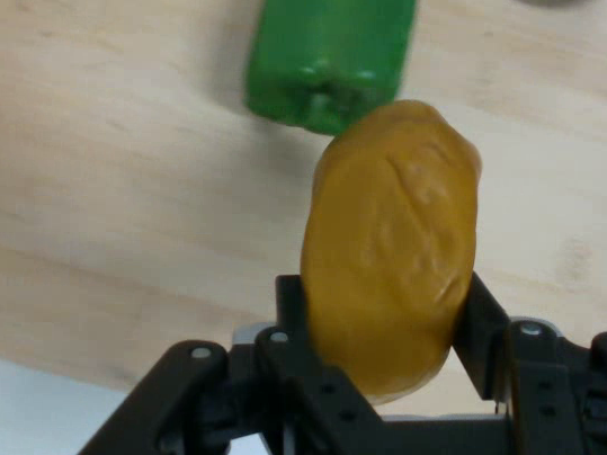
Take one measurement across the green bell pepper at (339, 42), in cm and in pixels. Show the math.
True size ≈ 5.7 cm
Opposite edges: (258, 26), (406, 56)
Apparent size = √((406 − 258)² + (56 − 26)²) = 151 px
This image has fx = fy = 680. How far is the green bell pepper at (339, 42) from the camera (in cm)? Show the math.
Depth = focal length × true size / apparent size = 680 × 5.7 / 151 = 25.7 cm
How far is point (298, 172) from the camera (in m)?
0.304
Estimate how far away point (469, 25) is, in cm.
32.4
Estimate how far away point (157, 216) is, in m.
0.295
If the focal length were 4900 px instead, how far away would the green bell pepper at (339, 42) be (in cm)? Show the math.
Depth = focal length × true size / apparent size = 4900 × 5.7 / 151 = 185.0 cm
